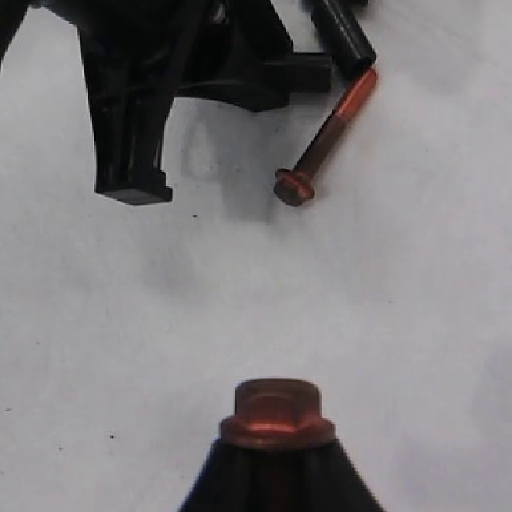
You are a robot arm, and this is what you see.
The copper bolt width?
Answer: 1.5 cm
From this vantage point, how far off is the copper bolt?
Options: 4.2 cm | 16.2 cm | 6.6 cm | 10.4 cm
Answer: 10.4 cm
